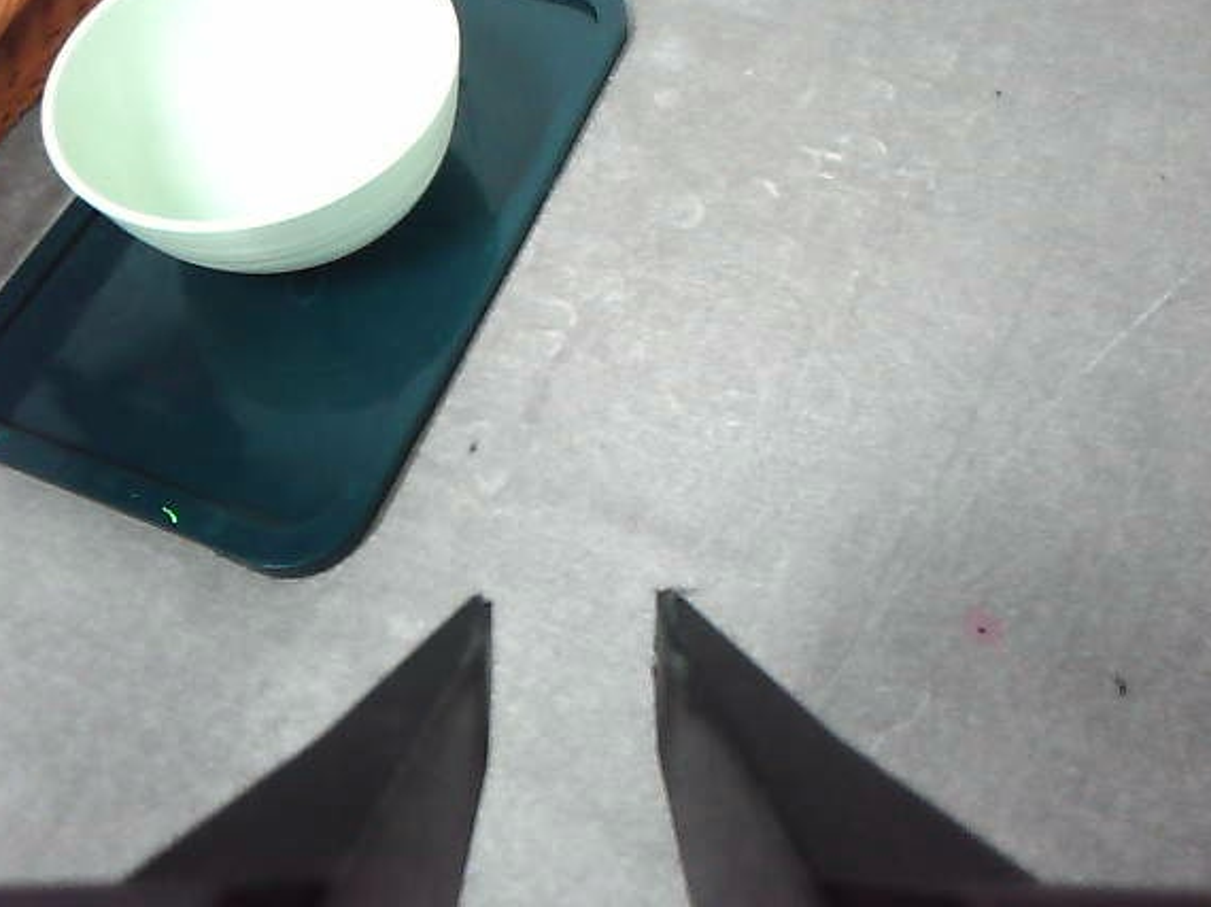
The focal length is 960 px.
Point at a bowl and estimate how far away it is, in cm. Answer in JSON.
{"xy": [251, 100], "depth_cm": 35.7}
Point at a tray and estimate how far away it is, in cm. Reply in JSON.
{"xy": [243, 413], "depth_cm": 31.3}
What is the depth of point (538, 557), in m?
0.288
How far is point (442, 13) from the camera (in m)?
0.314
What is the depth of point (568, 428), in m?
0.308
